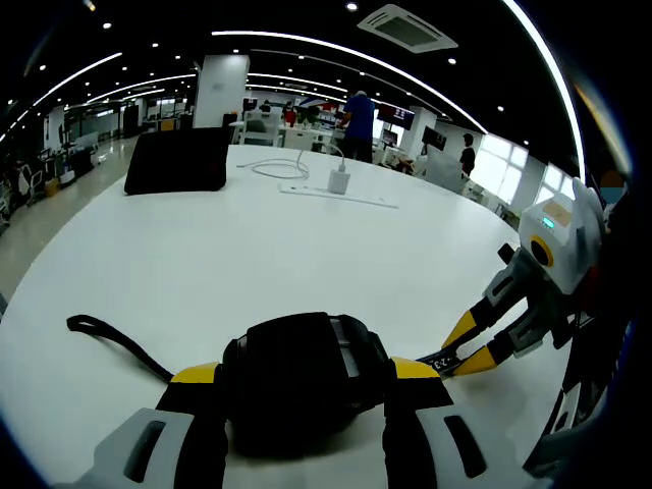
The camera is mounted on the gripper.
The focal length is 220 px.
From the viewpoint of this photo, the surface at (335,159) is 90cm away.
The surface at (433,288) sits 27cm from the camera.
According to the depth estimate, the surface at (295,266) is 25cm from the camera.
